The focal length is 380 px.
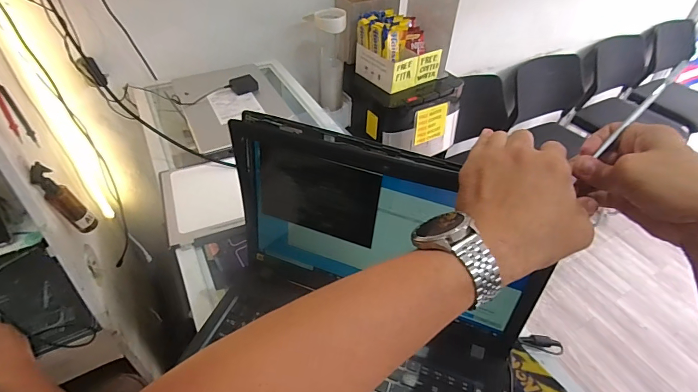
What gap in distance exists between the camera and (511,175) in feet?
0.96

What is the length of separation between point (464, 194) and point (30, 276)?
102.1 centimetres

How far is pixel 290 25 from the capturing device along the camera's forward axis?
122.3 centimetres

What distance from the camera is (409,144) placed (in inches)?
45.67

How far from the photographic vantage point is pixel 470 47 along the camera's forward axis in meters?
1.62

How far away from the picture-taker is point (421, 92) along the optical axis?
3.752 ft

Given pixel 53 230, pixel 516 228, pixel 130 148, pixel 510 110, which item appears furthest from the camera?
pixel 510 110

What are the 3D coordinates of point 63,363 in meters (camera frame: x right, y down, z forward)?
(-0.566, 0.333, 0.768)

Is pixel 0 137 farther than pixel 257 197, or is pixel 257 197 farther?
pixel 0 137

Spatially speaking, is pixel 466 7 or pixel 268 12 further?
pixel 466 7

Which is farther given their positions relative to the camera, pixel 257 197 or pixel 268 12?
pixel 268 12

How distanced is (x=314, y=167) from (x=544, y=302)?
1420 mm

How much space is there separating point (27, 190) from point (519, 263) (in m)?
0.71

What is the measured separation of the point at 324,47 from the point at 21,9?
0.67 m

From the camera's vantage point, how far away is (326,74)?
1.09m

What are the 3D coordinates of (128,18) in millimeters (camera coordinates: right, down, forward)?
(-560, -453, 957)

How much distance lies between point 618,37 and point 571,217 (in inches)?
104.10

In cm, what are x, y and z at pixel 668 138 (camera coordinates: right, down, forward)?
(26.2, -4.8, 30.7)

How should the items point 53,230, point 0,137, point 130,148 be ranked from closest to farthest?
point 0,137 < point 53,230 < point 130,148

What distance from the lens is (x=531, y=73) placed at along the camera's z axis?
1.81m

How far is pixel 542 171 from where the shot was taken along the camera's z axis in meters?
0.29

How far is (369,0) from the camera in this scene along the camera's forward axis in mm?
1158
